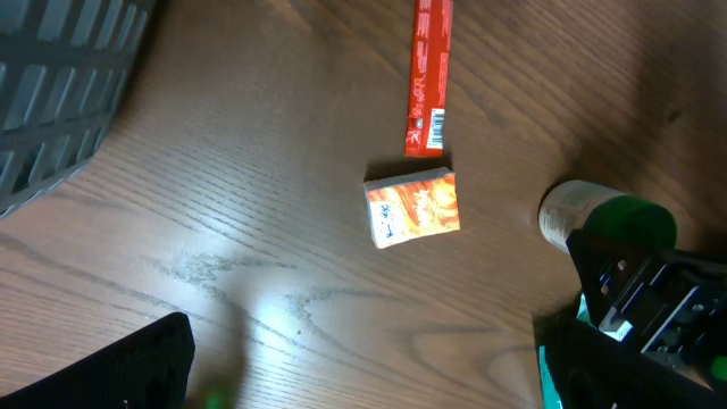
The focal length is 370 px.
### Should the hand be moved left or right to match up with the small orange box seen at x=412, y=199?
Right.

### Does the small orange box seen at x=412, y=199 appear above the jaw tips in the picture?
Yes.

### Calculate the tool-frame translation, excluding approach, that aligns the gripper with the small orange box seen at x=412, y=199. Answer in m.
0.037 meters to the right, 0.053 meters down.

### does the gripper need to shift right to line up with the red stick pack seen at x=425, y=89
Yes.

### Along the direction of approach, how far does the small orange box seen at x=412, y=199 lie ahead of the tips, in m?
0.196 meters.

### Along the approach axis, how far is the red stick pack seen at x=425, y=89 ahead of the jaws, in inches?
9.2 inches.

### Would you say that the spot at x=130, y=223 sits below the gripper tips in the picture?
No.

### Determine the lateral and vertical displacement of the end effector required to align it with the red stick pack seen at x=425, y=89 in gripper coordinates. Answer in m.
0.047 meters to the right, 0.026 meters up.

